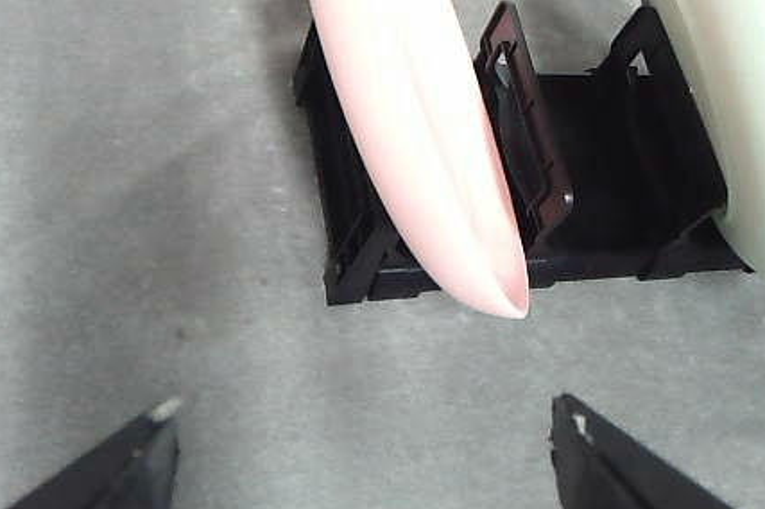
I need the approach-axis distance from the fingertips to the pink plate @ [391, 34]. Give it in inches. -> Close to 5.2 in.
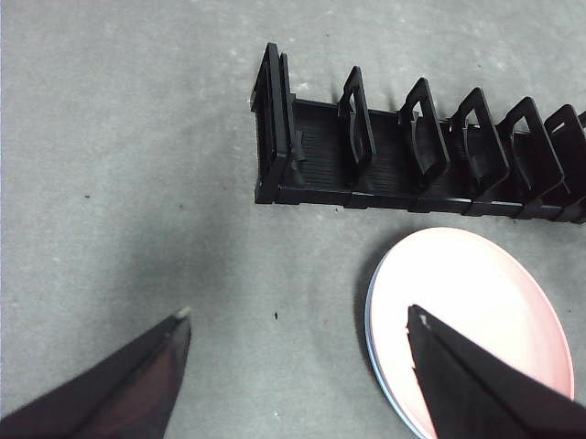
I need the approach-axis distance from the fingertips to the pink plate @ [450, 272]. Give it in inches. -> Close to 10.0 in.
